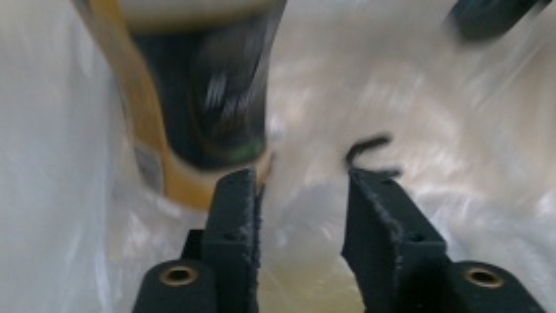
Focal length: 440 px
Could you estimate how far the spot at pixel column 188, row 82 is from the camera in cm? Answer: roughly 11.7 centimetres
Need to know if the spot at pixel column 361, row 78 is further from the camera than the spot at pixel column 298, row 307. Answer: yes
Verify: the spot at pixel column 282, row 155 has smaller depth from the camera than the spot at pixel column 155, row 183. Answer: no
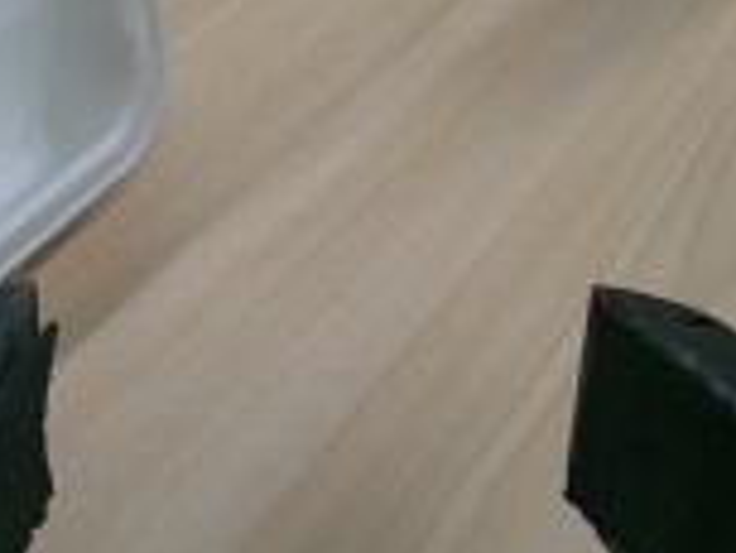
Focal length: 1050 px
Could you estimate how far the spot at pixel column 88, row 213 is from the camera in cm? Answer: roughly 19.9 centimetres
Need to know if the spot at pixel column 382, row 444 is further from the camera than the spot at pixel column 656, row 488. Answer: yes
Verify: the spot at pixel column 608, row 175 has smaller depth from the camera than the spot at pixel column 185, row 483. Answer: no
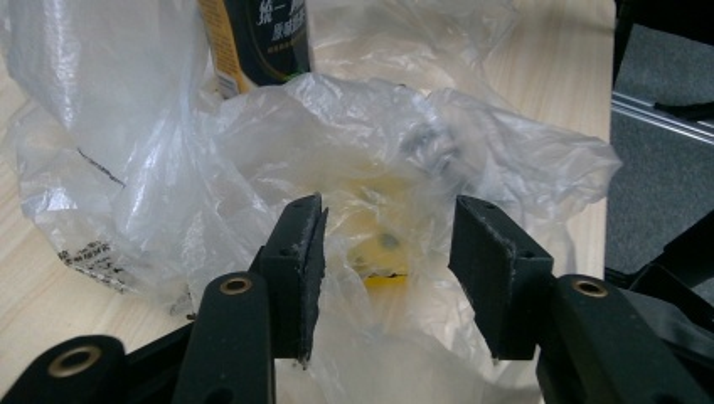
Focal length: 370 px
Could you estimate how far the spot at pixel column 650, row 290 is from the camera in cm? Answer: roughly 36.6 centimetres
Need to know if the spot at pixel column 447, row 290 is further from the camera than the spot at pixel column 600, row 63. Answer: no
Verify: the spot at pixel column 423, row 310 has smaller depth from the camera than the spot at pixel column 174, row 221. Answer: no
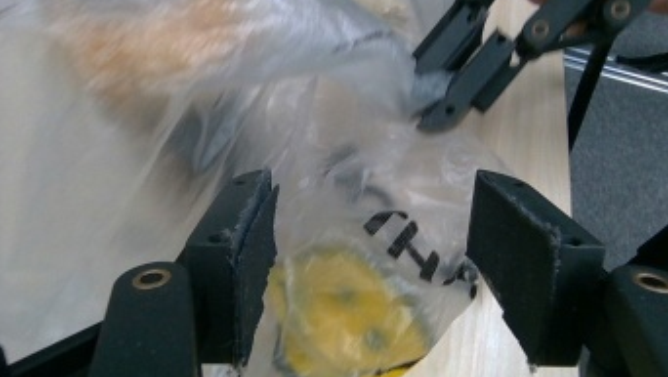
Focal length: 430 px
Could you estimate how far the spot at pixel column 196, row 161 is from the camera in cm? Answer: roughly 24.7 centimetres
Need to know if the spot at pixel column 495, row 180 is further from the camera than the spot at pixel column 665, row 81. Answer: no
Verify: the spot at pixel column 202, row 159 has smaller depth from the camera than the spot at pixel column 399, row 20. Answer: yes
